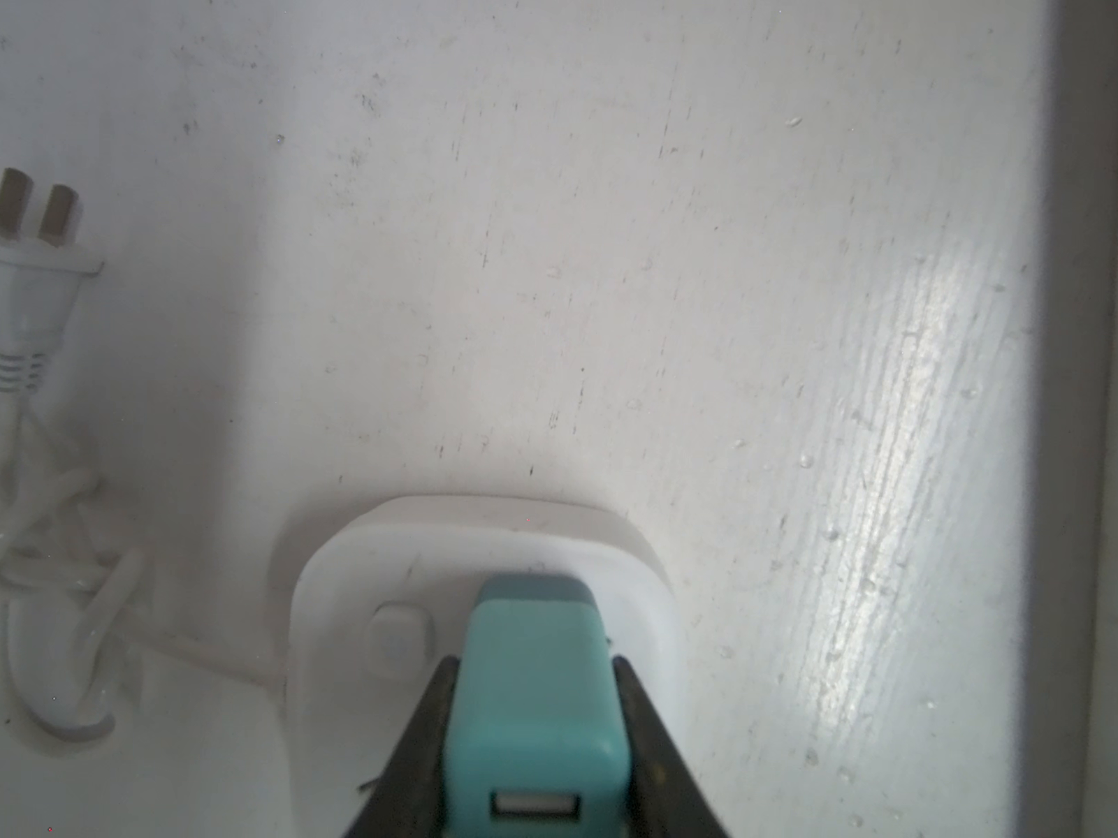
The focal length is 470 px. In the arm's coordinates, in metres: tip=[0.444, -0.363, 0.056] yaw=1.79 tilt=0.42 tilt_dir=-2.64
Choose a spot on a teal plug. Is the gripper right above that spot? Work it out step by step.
Teal plug: pixel (537, 766)
Where the gripper would land: (528, 681)
Gap right in the picture: about 0.005 m
Gap up in the picture: about 0.007 m, after correcting for the viewing angle (in raw pixels, the point is below the landing spot)
Picture right, in the arm's axes = (cos(yaw), sin(yaw)) = (cos(1.79), sin(1.79)) = (-0.217, 0.976)
Picture up, in the arm's axes = (-sin(yaw), cos(yaw)) = (-0.976, -0.217)
Move = gap right * picture right + gap up * picture up = 0.005 * (-0.217, 0.976) + 0.007 * (-0.976, -0.217) = (-0.008, 0.003) m
Goal = tip + move = (0.444, -0.363) + (-0.008, 0.003) = (0.436, -0.360) m
Distance to move = sqrt((-0.008)^2 + 0.003^2) = 0.009 m
Lined up (within 0.02 m)? 0.009 < 0.02, so yes
